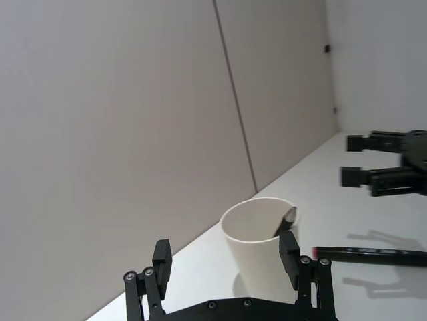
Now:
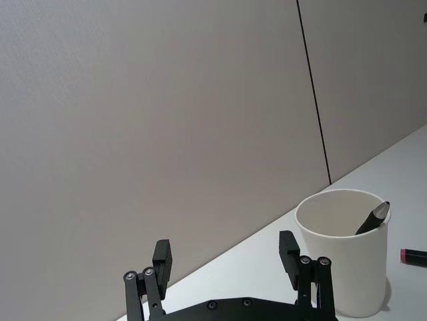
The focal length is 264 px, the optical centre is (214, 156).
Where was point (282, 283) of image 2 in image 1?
[211, 292]
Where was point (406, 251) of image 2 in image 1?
[317, 248]
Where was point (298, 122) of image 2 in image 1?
[224, 137]
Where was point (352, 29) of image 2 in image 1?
[269, 54]
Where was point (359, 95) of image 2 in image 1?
[277, 112]
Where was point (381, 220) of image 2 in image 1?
[290, 223]
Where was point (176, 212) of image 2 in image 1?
[102, 231]
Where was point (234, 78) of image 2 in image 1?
[161, 94]
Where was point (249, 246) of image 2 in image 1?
[180, 259]
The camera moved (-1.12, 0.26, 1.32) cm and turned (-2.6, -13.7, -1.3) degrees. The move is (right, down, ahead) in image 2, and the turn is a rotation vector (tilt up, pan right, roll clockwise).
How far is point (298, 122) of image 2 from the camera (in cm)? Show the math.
In image 1: (224, 137)
Lens distortion: small
Without the rotation = (224, 137) rotated by (2.6, 13.7, 1.3) degrees = (290, 125)
Shift in x = 290 - 298 = -8 px, too small to triangulate
Depth ≈ 47.6 cm
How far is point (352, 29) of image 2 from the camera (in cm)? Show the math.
In image 1: (269, 54)
Lens distortion: small
Without the rotation = (269, 54) rotated by (2.6, 13.7, 1.3) degrees = (344, 33)
Shift in x = 344 - 352 = -8 px, too small to triangulate
Depth ≈ 50.7 cm
